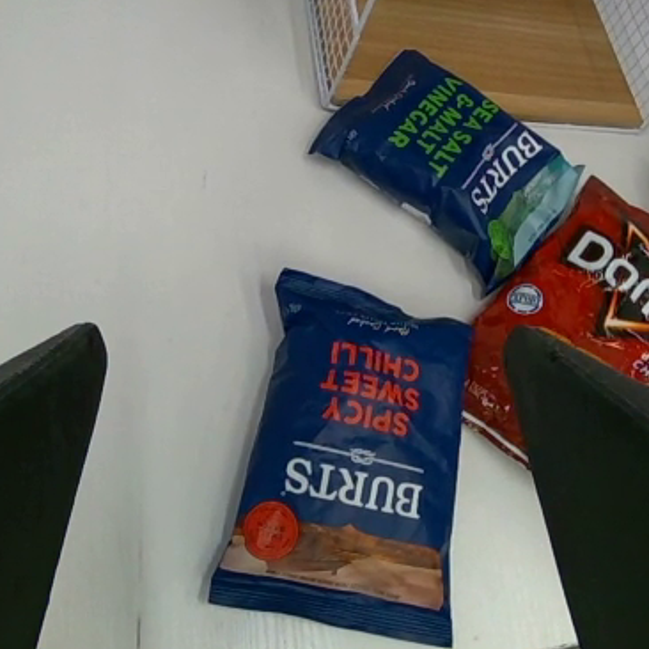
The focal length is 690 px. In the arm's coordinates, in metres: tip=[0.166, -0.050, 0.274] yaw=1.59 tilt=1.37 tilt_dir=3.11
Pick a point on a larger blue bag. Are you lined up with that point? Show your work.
Larger blue bag: pixel (344, 515)
Spot straight below the gripper: (188, 515)
Offset right in the image ≈ 0.081 m
Offset up in the image ≈ -0.001 m
Image right, in the arm's axes = (cos(yaw), sin(yaw)) = (cos(1.59), sin(1.59)) = (-0.019, 1.000)
Image up, in the arm's axes = (-sin(yaw), cos(yaw)) = (-1.000, -0.019)
Move = offset right * image right + offset up * image up = 0.081 * (-0.019, 1.000) + (-0.001) * (-1.000, -0.019) = (-0.001, 0.081) m
Target = tip + move = (0.166, -0.050) + (-0.001, 0.081) = (0.165, 0.031) m
Distance to move = sqrt((-0.001)^2 + 0.081^2) = 0.081 m
Lined up (within 0.02 m)? 0.081 >= 0.02, so no
